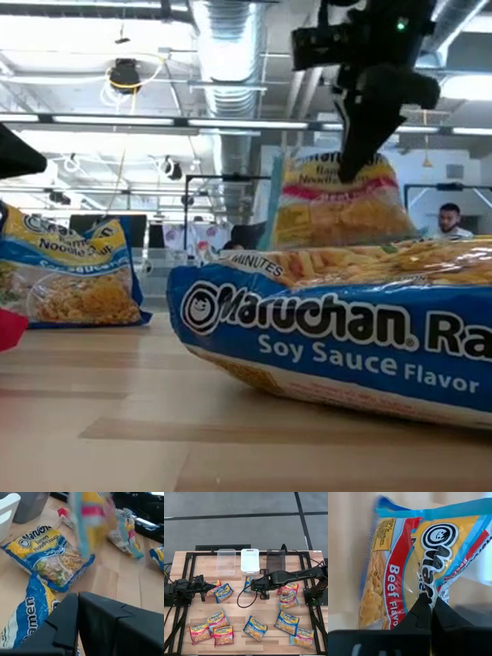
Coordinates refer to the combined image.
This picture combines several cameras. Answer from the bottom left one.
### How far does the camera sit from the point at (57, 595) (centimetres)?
about 34.2 centimetres

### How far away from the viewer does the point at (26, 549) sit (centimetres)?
about 34.8 centimetres

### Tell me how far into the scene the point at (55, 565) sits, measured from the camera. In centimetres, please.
about 34.5 centimetres

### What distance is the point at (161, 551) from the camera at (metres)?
about 0.557 metres

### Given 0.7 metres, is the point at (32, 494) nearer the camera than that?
yes

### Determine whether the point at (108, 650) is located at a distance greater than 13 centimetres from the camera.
no

